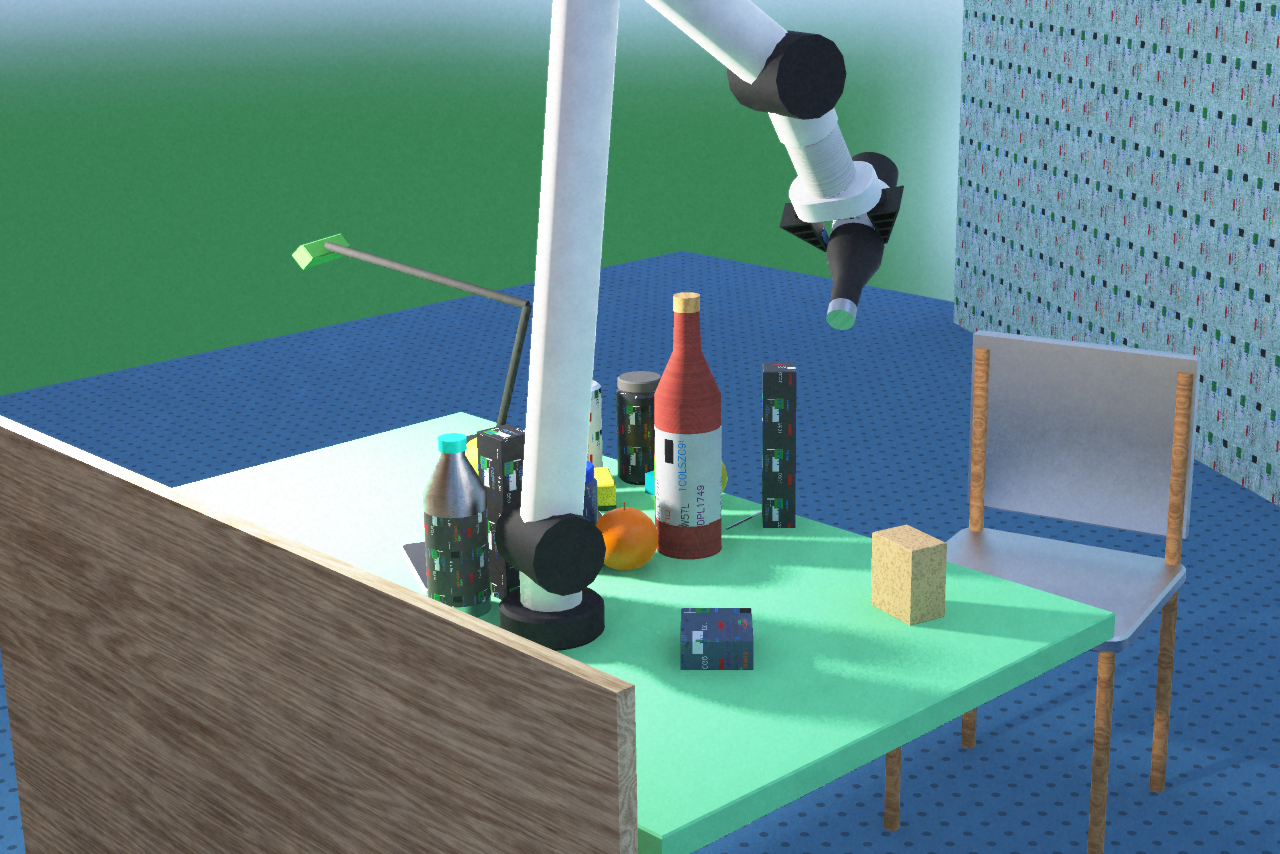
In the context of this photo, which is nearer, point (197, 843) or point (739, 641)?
point (739, 641)

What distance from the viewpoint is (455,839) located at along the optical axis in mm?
1680

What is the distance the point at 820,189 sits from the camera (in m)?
1.959

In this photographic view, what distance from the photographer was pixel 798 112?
185.6cm

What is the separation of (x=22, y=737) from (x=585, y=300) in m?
1.000

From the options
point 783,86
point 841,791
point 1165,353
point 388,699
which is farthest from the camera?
point 841,791

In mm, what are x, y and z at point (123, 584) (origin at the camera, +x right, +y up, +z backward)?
(-560, -171, -2051)

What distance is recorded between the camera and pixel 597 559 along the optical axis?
1.925m

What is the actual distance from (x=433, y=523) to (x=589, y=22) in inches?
21.53

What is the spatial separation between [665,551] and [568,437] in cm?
33.4

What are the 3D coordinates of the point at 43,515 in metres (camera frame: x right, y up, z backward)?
(-0.681, -0.101, -2.163)

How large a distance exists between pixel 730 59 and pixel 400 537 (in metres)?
0.736

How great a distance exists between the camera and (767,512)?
2.258 metres

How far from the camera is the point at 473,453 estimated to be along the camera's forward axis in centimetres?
235.8

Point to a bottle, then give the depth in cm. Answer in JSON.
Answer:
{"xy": [457, 531], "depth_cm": 197.8}

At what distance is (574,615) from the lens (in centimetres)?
192.3

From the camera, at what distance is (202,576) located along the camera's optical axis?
191.7 cm

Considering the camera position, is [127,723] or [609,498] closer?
[127,723]
